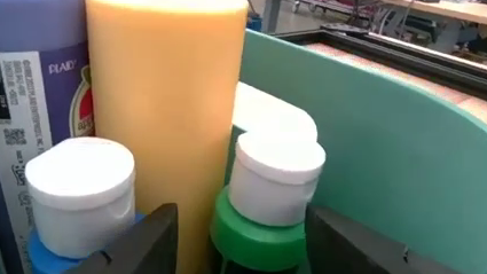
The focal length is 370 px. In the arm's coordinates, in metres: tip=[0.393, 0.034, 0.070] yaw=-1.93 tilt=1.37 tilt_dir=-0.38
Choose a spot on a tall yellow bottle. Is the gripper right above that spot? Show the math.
Tall yellow bottle: pixel (166, 18)
Where the gripper would land: (243, 222)
Gap right in the image ≈ -0.028 m
Gap up in the image ≈ 0.015 m
Image right, in the arm's axes = (cos(yaw), sin(yaw)) = (cos(-1.93), sin(-1.93)) = (-0.352, -0.936)
Image up, in the arm's axes = (-sin(yaw), cos(yaw)) = (0.936, -0.352)
Move = gap right × image right + gap up × image up = -0.028 × (-0.352, -0.936) + 0.015 × (0.936, -0.352) = (0.024, 0.021) m
Goal = tip + move = (0.393, 0.034) + (0.024, 0.021) = (0.417, 0.055) m
Distance to move = √(0.024² + 0.021²) = 0.032 m
Lined up (within 0.02 m)? 0.032 ≥ 0.02, so no
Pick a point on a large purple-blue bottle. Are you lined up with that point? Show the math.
Large purple-blue bottle: pixel (6, 0)
Where the gripper would land: (243, 222)
Gap right in the image ≈ -0.069 m
Gap up in the image ≈ 0.016 m
Image right, in the arm's axes = (cos(yaw), sin(yaw)) = (cos(-1.93), sin(-1.93)) = (-0.352, -0.936)
Image up, in the arm's axes = (-sin(yaw), cos(yaw)) = (0.936, -0.352)
Move = gap right × image right + gap up × image up = -0.069 × (-0.352, -0.936) + 0.016 × (0.936, -0.352) = (0.039, 0.059) m
Goal = tip + move = (0.393, 0.034) + (0.039, 0.059) = (0.432, 0.093) m
Distance to move = √(0.039² + 0.059²) = 0.071 m
Lined up (within 0.02 m)? 0.071 ≥ 0.02, so no
